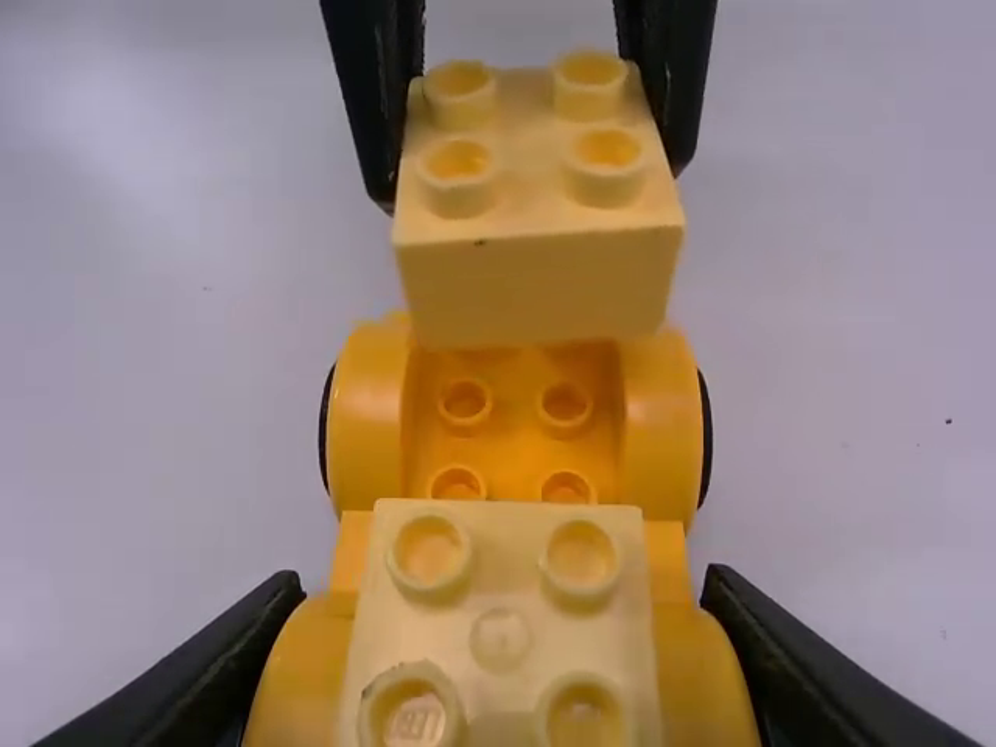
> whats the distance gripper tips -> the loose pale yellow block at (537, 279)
52 millimetres
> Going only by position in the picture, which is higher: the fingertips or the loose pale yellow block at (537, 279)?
the loose pale yellow block at (537, 279)
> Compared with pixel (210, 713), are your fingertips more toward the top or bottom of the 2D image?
top
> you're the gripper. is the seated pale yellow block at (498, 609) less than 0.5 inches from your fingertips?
no
